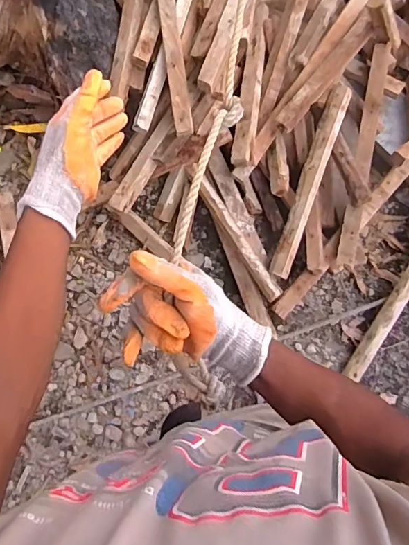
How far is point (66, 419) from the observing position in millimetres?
1396

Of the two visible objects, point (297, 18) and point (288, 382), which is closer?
point (288, 382)

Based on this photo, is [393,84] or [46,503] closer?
[46,503]

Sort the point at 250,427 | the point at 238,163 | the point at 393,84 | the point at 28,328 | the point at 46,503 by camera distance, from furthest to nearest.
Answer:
the point at 393,84, the point at 238,163, the point at 250,427, the point at 28,328, the point at 46,503

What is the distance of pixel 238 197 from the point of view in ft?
4.651

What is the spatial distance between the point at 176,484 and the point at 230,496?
0.049 m

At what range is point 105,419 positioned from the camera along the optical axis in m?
1.385

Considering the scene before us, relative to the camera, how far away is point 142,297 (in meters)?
0.449

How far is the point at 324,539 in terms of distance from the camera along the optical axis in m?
0.252

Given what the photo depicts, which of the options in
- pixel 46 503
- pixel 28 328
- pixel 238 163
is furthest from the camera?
pixel 238 163

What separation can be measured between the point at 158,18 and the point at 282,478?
137.8 cm

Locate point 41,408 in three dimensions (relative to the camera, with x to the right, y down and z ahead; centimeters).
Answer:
(-48.4, 39.4, 140.9)

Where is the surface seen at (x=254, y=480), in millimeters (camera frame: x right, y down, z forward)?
(32, 130, 309)

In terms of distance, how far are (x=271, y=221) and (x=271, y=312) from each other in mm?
292

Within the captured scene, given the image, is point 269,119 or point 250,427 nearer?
point 250,427

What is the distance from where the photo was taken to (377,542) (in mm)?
246

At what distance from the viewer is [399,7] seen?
1571mm

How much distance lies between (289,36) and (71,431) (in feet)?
4.478

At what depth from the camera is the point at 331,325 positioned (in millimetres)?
1425

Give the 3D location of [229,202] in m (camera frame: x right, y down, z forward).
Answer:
(0.078, -0.228, 1.413)

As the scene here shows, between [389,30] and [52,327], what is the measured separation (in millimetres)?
1363

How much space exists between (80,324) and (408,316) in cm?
101.7

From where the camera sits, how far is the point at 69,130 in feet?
1.494
